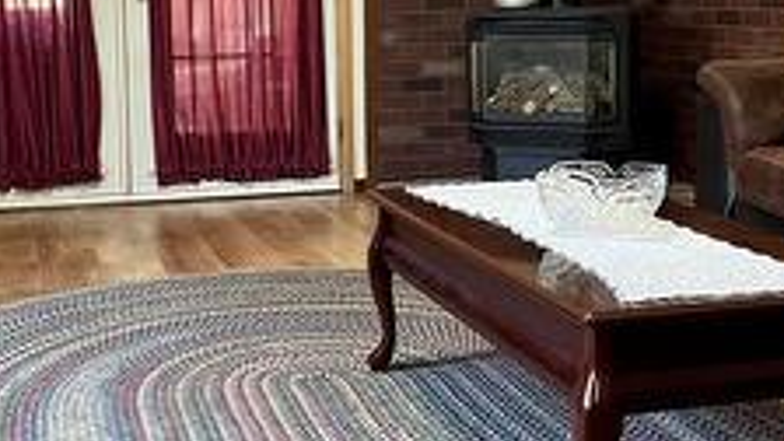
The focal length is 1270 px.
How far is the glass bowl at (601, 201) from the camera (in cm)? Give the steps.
Opposite edges: (533, 182), (669, 182)
Actual span ≈ 26.2 cm
Span in pixels = 669 - 533 = 136 px
Distance = focal length · actual span / span in pixels = 1270 · 26.2 / 136 = 244.7 cm
